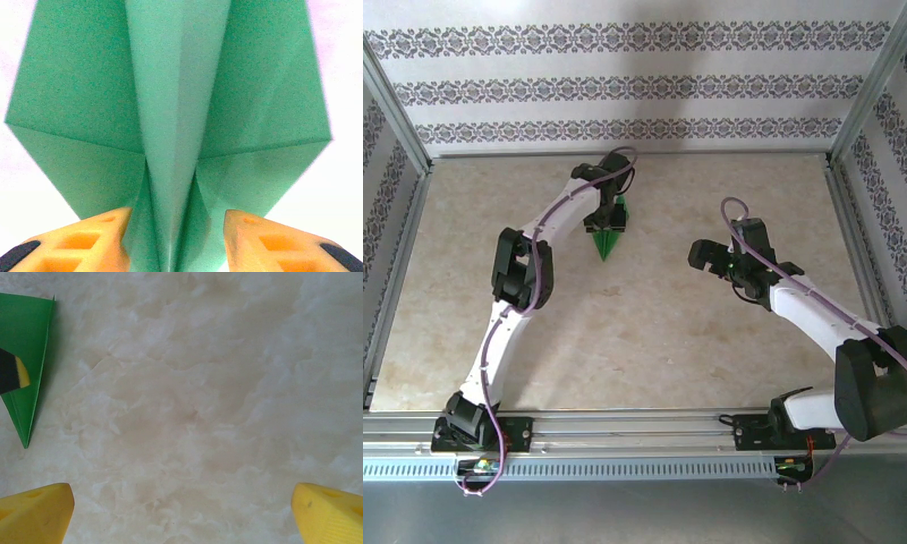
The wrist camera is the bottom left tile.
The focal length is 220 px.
Operator: Estimate how far from the lens the plane located at column 25, row 340 is. Use centimeters. Roughly is fine.
Robot: 29 centimetres
Operator: Estimate how far from the lens the spot at pixel column 163, row 429 is. Use centimeters. Roughly is fine.
Robot: 21 centimetres
Operator: Estimate how far from the lens the spot at pixel column 265, row 358 is. Use centimeters. Roughly is fine.
Robot: 19 centimetres
Operator: Estimate how far from the lens the spot at pixel column 125, row 362 is. Use centimeters. Roughly is fine.
Robot: 25 centimetres
Operator: Estimate how far from the lens the spot at pixel column 148, row 494 is. Use centimeters. Roughly is fine.
Robot: 21 centimetres
